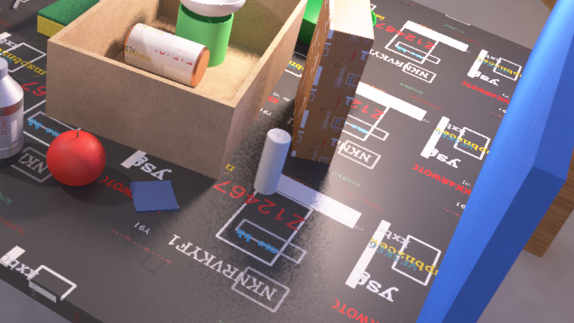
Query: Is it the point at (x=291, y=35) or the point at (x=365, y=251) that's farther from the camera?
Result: The point at (x=291, y=35).
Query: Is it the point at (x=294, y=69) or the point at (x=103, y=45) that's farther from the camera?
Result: The point at (x=294, y=69).
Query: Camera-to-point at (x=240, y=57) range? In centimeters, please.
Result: 118.8 cm.
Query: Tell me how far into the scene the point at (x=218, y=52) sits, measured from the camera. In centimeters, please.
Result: 113.0 cm.
